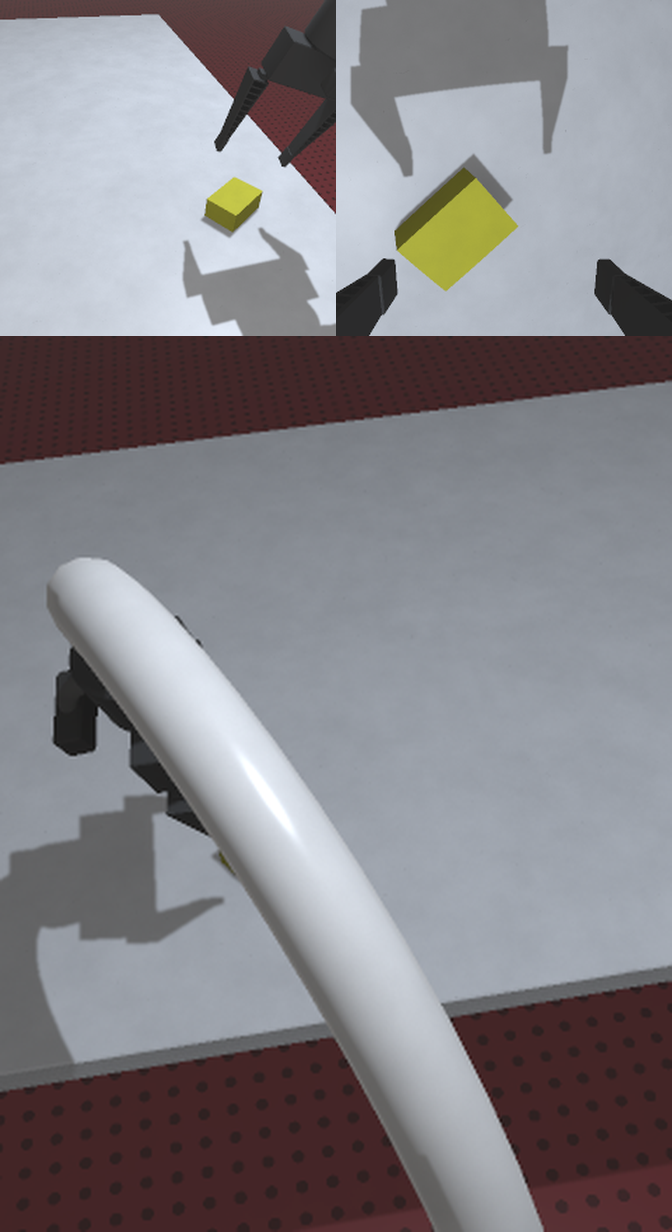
What's the range from the camera to the block at x=453, y=231?
[A] 49.1 centimetres
[B] 23.7 centimetres
[B]
What's the camera depth reading for the spot at x=589, y=237?
[A] 33.2 centimetres
[B] 18.8 centimetres
[C] 58.5 centimetres
[A]
Depth to the spot at x=420, y=78, please.
[A] 23.8 centimetres
[B] 38.6 centimetres
[C] 14.7 centimetres
[A]
